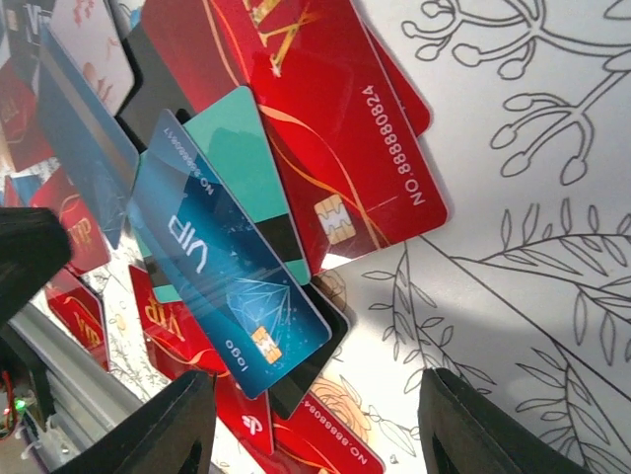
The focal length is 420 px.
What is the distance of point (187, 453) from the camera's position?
79 millimetres

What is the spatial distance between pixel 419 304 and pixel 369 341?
0.065 feet

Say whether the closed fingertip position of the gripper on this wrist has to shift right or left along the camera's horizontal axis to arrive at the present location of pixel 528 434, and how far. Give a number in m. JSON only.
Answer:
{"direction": "right", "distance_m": 0.030}

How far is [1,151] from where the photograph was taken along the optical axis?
0.885ft

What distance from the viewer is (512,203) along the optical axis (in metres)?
0.078

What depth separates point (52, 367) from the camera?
314 mm

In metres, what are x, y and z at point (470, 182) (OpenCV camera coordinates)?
(0.030, -0.011, 0.082)

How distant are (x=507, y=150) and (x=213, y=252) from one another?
9.1cm

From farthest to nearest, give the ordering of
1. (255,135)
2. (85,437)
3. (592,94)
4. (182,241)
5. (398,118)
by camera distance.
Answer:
(85,437) → (182,241) → (255,135) → (398,118) → (592,94)

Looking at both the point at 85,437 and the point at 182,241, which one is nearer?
the point at 182,241

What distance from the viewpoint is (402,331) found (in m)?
0.101

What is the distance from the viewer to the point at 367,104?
90 millimetres

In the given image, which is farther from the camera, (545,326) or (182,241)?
(182,241)

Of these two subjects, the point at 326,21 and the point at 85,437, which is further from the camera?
the point at 85,437

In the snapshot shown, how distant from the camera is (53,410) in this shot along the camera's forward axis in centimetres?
34.3

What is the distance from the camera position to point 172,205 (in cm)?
14.2

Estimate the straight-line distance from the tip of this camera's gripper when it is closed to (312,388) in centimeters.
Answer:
3.6

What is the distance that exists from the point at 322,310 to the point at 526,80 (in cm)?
7.1

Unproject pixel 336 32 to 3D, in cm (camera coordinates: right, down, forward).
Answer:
(0.5, -4.4, 9.0)

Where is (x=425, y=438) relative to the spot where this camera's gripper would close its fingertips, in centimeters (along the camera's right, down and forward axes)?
(2.4, 1.1, 0.1)

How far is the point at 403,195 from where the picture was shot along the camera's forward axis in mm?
90

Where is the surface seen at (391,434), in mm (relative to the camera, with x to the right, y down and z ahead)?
(20, 53, 112)

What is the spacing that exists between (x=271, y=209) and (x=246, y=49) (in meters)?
0.041

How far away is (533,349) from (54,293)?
28.1cm

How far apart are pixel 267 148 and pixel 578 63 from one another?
0.225 feet

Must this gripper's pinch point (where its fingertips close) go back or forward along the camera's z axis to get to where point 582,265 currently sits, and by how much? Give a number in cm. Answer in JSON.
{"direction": "back", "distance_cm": 2.2}

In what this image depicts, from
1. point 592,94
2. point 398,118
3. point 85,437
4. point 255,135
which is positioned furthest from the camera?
point 85,437
